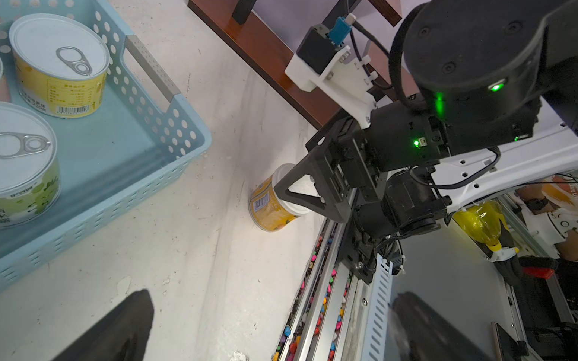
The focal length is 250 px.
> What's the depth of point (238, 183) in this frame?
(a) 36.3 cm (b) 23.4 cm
a
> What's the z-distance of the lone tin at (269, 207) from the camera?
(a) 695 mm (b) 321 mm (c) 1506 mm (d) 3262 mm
b
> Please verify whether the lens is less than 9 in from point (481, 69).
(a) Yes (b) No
a
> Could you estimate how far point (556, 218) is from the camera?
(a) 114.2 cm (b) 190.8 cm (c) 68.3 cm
a
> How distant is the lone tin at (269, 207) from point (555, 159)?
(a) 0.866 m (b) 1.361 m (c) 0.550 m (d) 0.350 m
d
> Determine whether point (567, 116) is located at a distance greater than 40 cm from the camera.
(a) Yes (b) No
b
